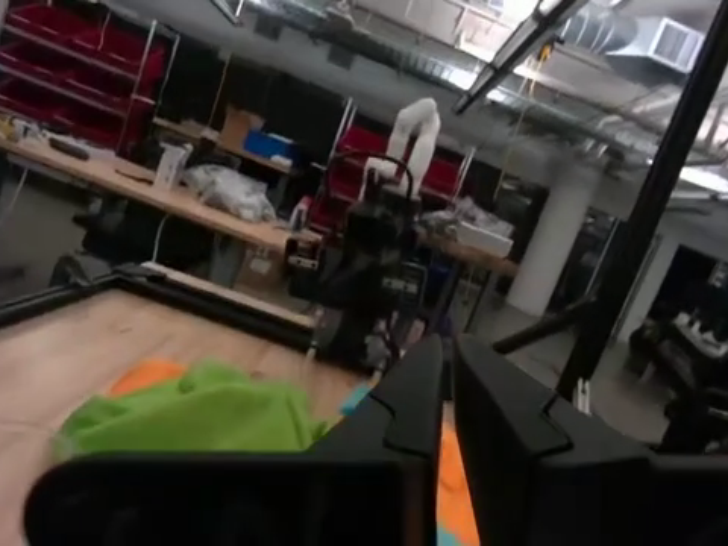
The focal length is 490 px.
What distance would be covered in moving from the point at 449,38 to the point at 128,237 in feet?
10.802

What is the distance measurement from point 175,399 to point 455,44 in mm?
4539

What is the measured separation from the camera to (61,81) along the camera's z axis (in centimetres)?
375.0

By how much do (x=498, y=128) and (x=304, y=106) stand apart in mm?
1929

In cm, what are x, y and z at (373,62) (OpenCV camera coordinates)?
(10.0, -197.3, 462.9)

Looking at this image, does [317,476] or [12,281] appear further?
[12,281]

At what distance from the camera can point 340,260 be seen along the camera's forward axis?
592 millimetres

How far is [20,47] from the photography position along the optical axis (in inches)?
145.71

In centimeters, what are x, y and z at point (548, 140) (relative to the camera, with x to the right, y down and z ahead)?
(179.4, -129.3, 463.4)

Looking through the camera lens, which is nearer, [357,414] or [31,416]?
[357,414]

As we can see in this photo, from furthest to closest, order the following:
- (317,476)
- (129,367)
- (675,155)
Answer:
(675,155) → (129,367) → (317,476)

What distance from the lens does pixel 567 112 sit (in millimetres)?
4567

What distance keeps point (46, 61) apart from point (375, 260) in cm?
416.4

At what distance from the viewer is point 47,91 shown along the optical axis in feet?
12.313

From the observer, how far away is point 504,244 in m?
2.554

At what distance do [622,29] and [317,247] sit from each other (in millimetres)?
3750

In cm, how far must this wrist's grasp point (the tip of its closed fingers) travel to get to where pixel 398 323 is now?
62.5

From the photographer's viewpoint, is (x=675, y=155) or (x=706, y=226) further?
(x=706, y=226)

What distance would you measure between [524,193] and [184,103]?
10.097 ft

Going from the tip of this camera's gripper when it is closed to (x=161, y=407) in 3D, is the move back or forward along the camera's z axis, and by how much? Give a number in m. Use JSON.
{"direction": "forward", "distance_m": 0.314}

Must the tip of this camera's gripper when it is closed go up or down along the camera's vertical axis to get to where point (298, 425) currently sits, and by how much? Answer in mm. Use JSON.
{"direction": "down", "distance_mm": 101}

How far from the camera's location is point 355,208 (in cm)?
61.2

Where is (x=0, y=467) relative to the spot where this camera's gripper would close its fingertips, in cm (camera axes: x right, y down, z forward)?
(-26.9, 11.4, 25.0)

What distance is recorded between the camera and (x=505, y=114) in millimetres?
4671

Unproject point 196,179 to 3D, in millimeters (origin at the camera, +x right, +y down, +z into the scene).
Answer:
(-827, -464, 2533)

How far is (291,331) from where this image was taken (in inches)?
30.63

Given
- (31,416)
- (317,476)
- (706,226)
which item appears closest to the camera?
(317,476)
